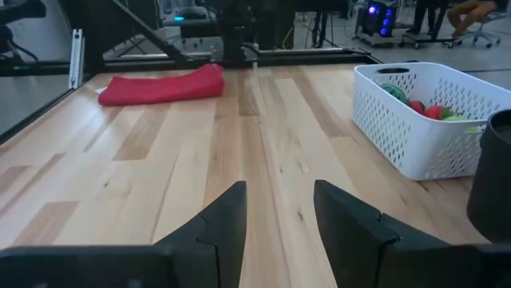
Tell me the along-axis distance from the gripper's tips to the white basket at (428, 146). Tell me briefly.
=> I'd say 17.0 cm.
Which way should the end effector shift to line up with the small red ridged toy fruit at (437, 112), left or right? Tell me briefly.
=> Easy: right.
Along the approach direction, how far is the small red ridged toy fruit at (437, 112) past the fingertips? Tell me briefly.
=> 28.3 cm from the fingertips.
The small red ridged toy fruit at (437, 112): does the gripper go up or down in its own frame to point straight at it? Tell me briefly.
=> Move the gripper down.
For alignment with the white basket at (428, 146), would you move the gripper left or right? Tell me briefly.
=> Right, I think.
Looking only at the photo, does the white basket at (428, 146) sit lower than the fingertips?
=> No.
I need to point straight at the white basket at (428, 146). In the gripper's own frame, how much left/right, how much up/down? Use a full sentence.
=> It's 17.8 cm to the right and 4.5 cm down in the gripper's frame.
